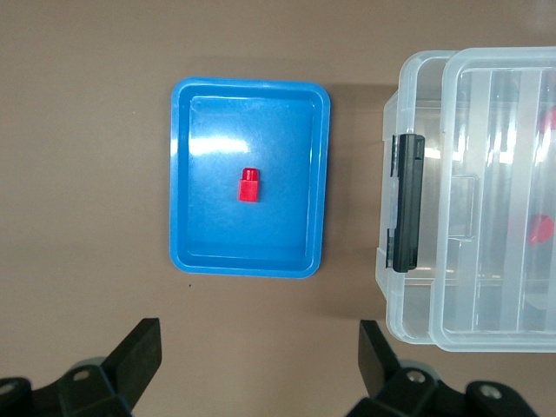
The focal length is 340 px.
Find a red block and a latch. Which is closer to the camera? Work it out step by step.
Red block: at (249, 185), depth ~ 56.2 cm
Latch: at (407, 201), depth ~ 42.6 cm
Comparison: 42.6 < 56.2
Closer: latch
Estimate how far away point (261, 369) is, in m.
0.637
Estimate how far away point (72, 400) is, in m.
0.092
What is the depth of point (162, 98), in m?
0.577
